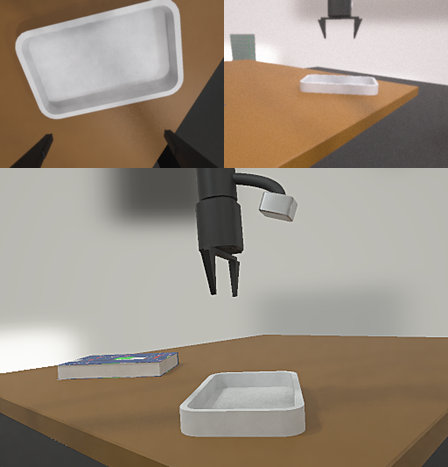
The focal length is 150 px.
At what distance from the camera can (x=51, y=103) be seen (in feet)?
0.801

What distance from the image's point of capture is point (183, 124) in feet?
3.978

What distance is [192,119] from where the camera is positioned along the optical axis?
3.949 feet

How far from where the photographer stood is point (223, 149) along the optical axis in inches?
52.00

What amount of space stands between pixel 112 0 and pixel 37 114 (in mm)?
213

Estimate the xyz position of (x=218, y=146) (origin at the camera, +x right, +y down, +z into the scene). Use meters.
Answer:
(0.885, 0.522, 1.308)

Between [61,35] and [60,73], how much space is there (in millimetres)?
57

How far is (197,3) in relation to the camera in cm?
21.3

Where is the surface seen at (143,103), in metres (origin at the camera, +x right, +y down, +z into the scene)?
(0.052, 0.032, 0.258)

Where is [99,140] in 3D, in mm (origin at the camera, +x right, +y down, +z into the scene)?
(-24, 103, 277)

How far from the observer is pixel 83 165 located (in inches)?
11.60

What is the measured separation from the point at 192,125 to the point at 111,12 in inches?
50.40

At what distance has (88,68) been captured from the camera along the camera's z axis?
0.229 m

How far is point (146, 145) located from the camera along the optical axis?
0.287 metres

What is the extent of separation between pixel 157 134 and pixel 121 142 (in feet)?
0.216

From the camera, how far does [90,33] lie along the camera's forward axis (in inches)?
8.40
